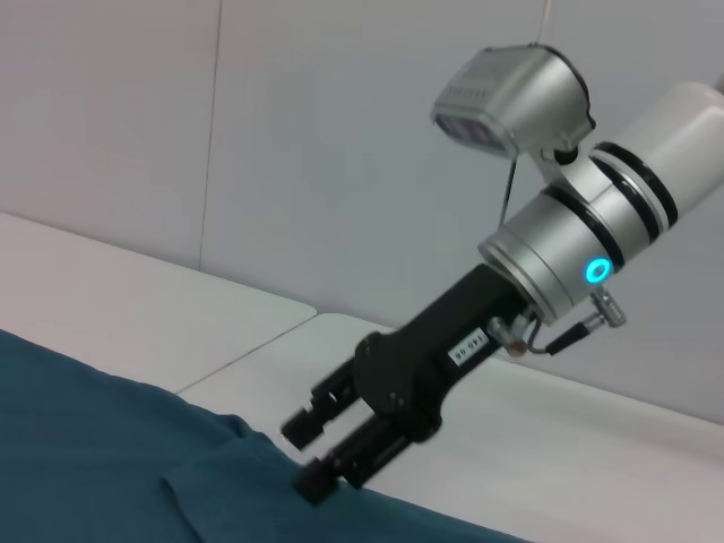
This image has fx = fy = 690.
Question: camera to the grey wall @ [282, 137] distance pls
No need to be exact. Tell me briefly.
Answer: The grey wall @ [282, 137] sits about 0.87 m away.

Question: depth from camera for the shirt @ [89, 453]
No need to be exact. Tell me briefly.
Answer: 0.48 m, roughly.

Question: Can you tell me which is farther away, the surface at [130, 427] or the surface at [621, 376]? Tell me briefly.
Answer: The more distant is the surface at [621, 376].

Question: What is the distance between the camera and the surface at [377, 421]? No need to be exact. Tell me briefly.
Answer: It's 0.39 m away.

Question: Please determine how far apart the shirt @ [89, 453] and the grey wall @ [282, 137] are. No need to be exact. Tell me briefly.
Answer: I'd say 0.49 m.

